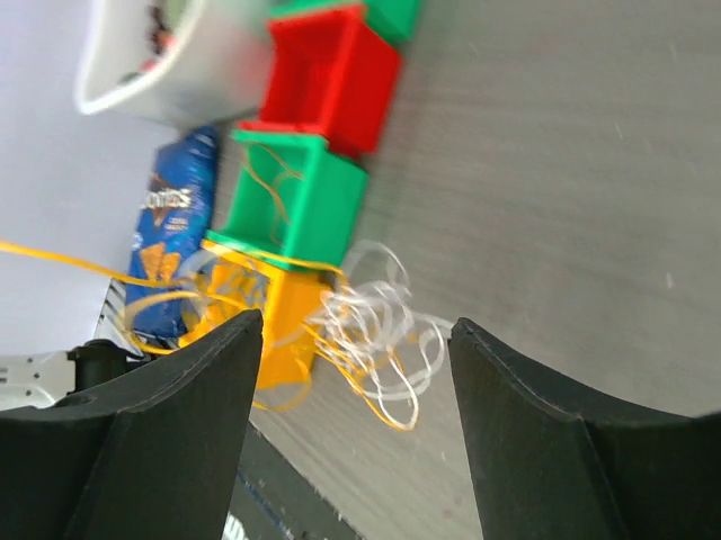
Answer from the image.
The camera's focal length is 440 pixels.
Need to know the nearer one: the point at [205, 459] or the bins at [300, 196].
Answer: point at [205, 459]
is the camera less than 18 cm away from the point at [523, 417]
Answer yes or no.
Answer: Yes.
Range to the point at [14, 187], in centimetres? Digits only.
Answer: 66.9
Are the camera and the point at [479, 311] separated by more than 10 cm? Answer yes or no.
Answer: Yes.
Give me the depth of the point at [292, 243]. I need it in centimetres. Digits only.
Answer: 38.4
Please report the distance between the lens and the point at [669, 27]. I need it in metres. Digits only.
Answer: 0.293
